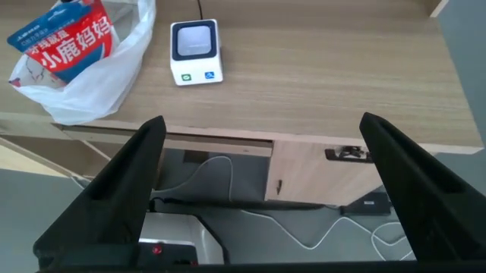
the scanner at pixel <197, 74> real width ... 0.090 m
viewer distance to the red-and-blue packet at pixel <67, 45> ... 0.401 m
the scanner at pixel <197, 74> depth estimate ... 0.459 m
